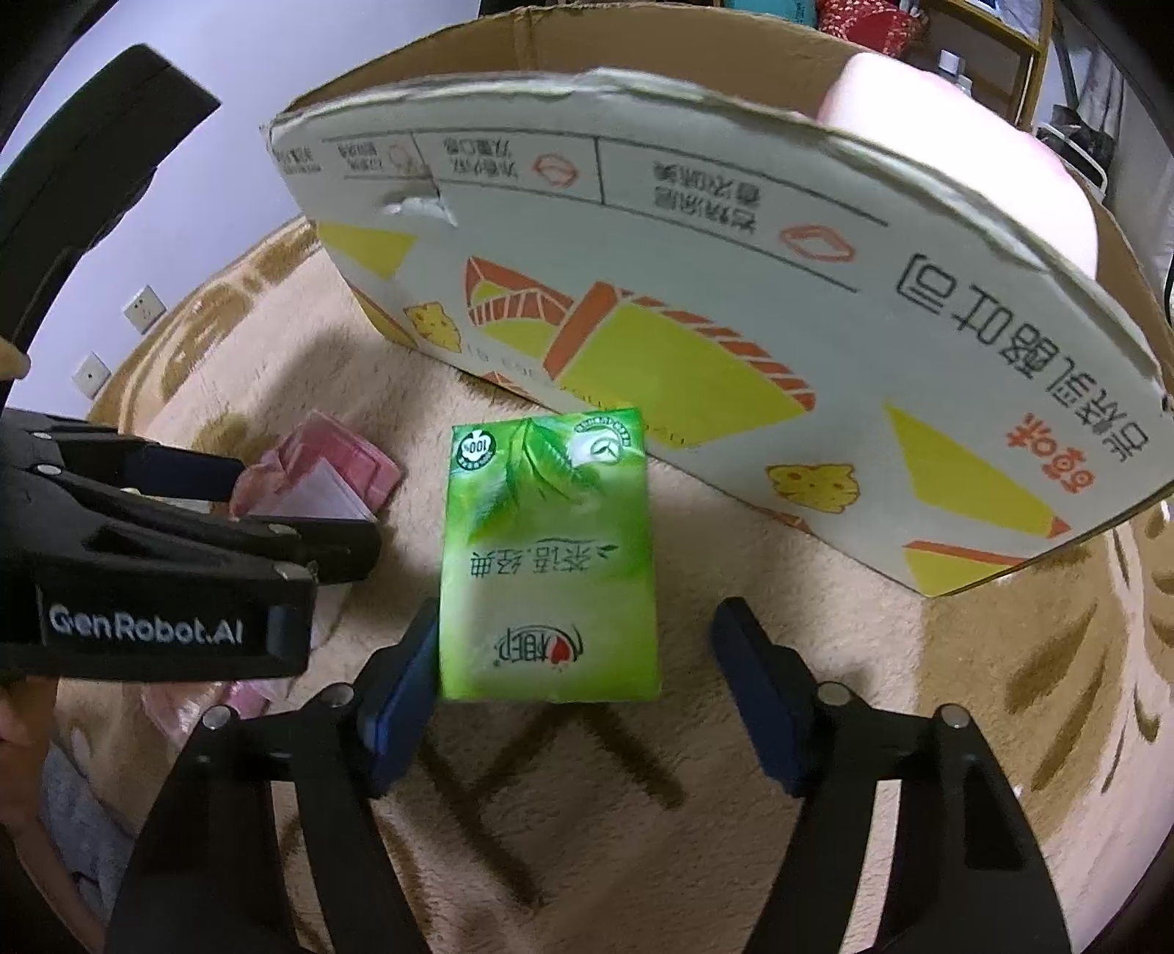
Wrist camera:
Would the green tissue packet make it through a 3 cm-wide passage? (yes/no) No.
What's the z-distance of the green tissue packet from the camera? 10.1 cm.
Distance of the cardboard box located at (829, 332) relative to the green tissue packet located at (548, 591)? 7.8 cm.
